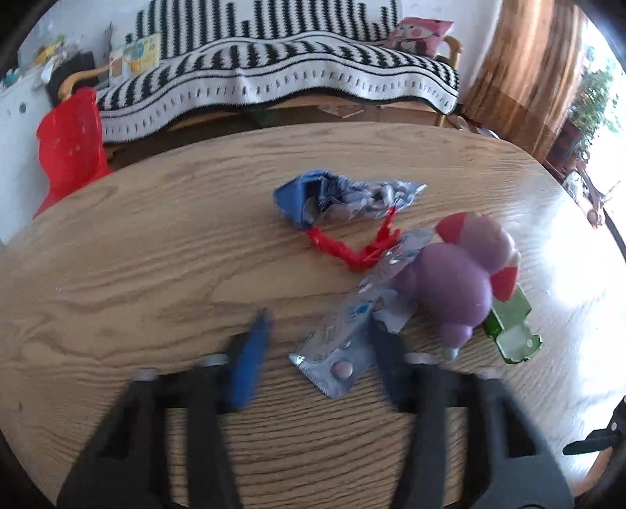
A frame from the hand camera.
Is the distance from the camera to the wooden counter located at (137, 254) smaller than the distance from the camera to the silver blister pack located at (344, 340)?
Nope.
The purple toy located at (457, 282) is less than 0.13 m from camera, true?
Yep.
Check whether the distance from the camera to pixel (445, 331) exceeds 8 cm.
Yep.
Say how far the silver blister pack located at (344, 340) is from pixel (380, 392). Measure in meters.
0.037 m.
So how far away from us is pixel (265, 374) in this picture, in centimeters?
11.4 cm.
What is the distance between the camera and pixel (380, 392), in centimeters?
11.0 cm.
